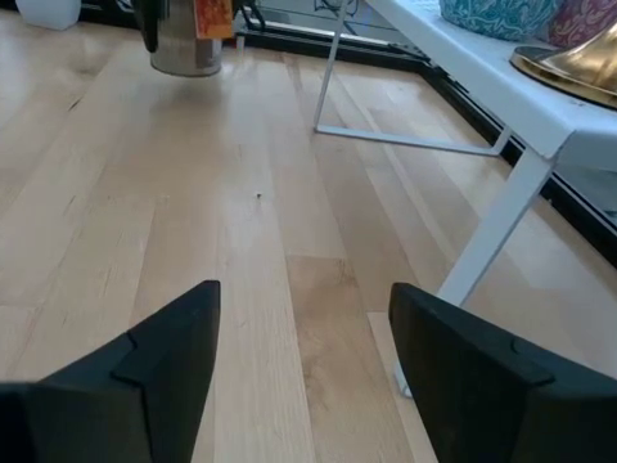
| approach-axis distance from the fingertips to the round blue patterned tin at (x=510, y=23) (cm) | 14.1 |
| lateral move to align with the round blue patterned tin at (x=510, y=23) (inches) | right: 4.4 |
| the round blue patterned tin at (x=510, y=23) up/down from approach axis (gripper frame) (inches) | up: 3.2 |
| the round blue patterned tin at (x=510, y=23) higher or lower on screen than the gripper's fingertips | higher |
